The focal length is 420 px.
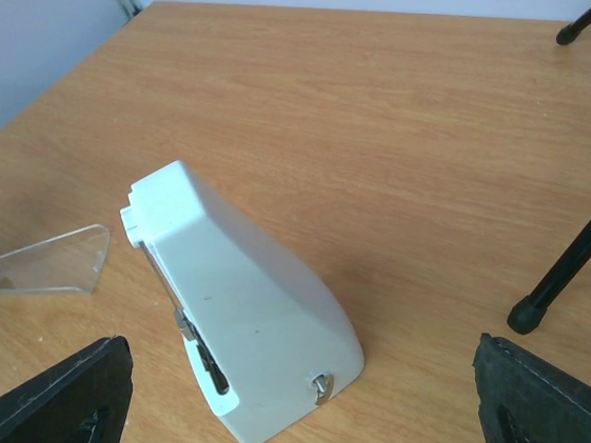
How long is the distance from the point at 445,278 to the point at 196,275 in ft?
0.733

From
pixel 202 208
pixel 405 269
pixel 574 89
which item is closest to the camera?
pixel 202 208

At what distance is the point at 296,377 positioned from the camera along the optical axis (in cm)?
25.3

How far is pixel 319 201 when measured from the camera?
0.404m

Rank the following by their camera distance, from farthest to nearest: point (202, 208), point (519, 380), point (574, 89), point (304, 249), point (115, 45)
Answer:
point (115, 45)
point (574, 89)
point (304, 249)
point (202, 208)
point (519, 380)

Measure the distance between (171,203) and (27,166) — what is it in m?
0.504

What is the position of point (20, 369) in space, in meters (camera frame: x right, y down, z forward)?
(-0.244, 0.132, 0.369)

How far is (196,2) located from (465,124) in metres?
0.567

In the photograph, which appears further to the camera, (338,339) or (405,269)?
(405,269)

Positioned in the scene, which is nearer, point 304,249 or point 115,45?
point 304,249

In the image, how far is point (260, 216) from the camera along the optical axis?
41.0 centimetres

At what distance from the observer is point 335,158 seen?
17.04 inches

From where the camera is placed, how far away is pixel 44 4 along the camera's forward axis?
700 millimetres

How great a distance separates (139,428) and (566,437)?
32.1cm

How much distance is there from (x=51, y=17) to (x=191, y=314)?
0.765 m

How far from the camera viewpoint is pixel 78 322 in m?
0.385

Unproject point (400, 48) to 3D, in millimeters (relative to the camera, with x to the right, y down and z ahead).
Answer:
(134, -220, 520)

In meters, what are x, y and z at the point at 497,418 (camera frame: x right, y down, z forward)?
(0.041, 0.040, 0.084)

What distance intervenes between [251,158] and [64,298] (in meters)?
0.236

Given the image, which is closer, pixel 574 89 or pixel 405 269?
pixel 405 269

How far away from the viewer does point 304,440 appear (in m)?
0.283

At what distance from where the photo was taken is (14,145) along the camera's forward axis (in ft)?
1.952

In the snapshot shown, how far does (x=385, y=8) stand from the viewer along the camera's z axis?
58.1 cm
